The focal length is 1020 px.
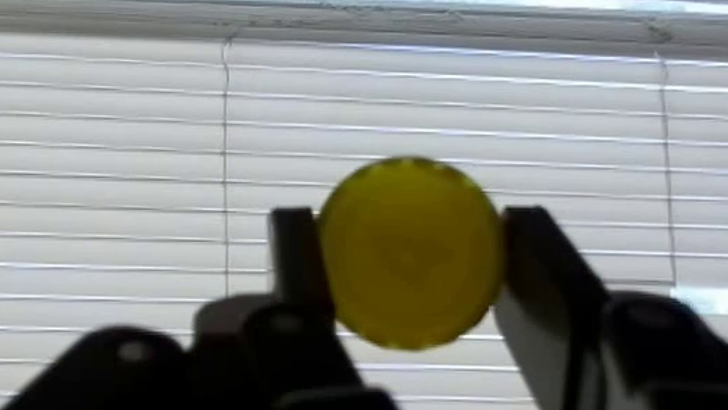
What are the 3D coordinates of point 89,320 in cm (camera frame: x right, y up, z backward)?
(-18.6, -7.8, -67.8)

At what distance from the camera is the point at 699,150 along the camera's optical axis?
798 millimetres

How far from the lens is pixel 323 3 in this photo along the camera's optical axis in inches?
29.20

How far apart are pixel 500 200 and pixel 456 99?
8.0cm

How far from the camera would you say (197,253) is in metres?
0.700

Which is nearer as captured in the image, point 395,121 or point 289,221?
point 289,221

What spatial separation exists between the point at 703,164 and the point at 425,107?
214 millimetres

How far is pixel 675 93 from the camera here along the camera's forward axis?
0.800 m

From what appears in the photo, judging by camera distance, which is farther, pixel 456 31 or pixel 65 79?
pixel 456 31

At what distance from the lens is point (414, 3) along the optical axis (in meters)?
0.759

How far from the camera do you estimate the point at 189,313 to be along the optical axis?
0.693m

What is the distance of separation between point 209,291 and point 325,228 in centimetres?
55.2

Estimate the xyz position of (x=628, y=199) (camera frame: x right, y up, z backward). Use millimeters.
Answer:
(191, 5, -779)

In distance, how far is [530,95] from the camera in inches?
30.45

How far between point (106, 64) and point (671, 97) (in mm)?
422

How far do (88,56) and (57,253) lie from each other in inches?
5.55

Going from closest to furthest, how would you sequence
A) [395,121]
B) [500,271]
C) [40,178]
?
[500,271] < [40,178] < [395,121]

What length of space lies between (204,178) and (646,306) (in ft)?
1.947

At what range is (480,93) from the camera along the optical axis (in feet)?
2.508

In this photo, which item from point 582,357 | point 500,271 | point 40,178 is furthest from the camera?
point 40,178

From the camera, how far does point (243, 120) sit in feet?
2.360

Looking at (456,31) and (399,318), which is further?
(456,31)

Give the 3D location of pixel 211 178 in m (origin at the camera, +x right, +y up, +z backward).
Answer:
(-0.107, 0.018, -0.709)
